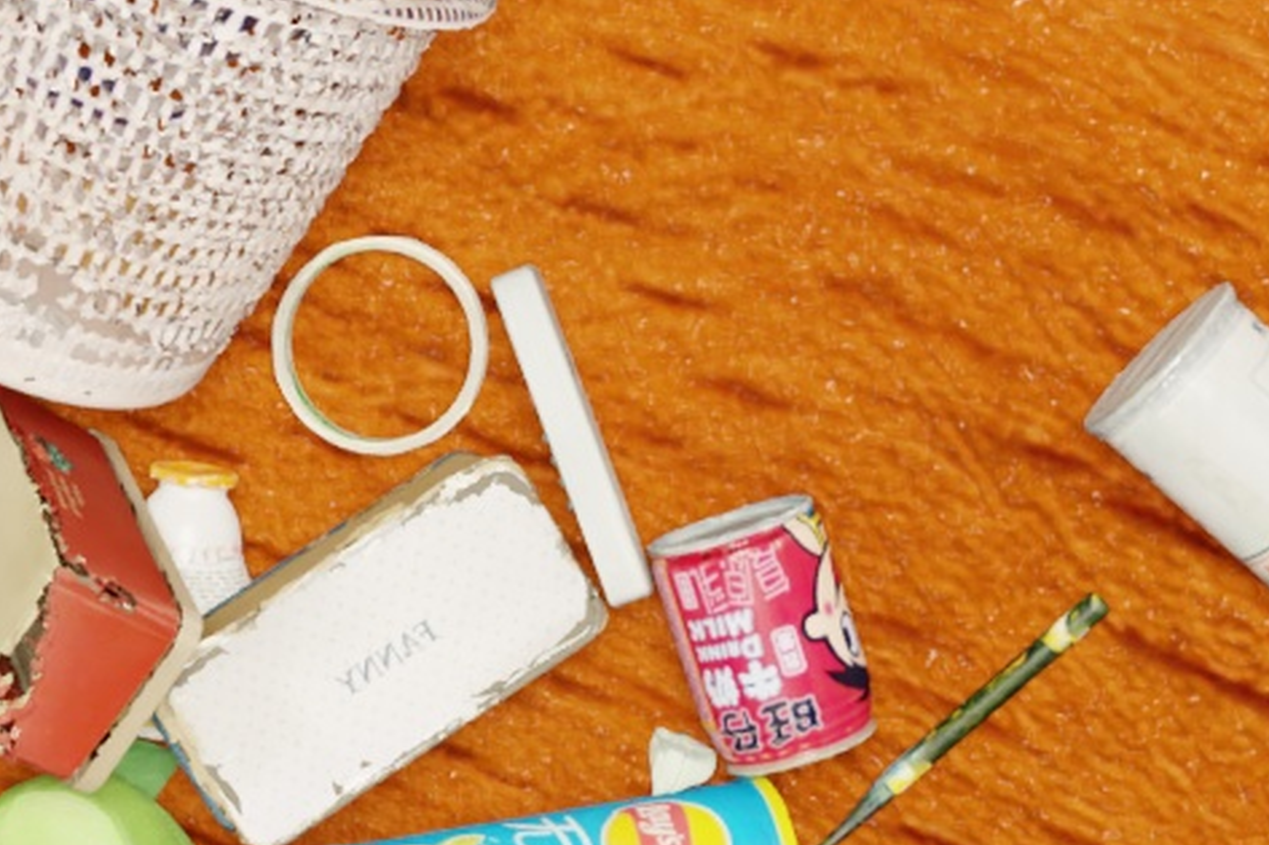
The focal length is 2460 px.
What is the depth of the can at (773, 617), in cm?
94.0
